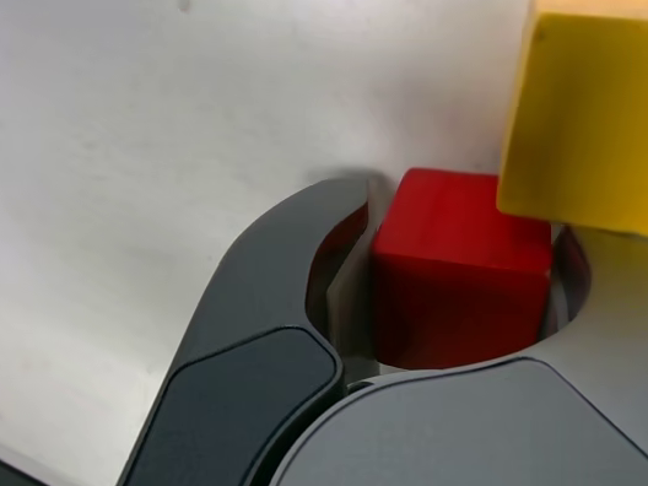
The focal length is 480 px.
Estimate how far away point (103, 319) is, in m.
0.218
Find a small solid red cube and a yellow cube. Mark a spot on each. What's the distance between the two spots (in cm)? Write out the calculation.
Small solid red cube: at (460, 268), depth ≈ 9.9 cm
Yellow cube: at (636, 106), depth ≈ 8.1 cm
Difference in the image plane ≈ 3.9 cm
Depth difference = 9.9 − 8.1 = 1.8 cm
Distance = √(difference in the image plane² + depth difference²) = √(3.9² + 1.8²) = 4.3 cm
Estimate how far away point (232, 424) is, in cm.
6.4
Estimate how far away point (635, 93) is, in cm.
8.0
